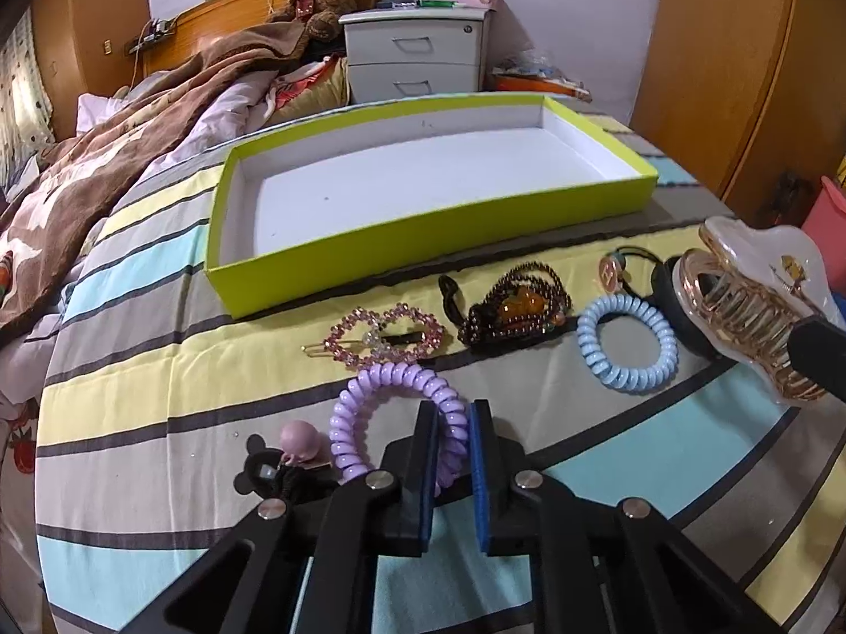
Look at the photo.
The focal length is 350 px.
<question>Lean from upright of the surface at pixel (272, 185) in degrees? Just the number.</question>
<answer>89</answer>
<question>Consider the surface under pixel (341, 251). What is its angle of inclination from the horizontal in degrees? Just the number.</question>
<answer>87</answer>
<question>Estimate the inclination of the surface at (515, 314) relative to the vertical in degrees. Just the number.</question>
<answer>83</answer>
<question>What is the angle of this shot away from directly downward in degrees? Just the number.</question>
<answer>37</answer>
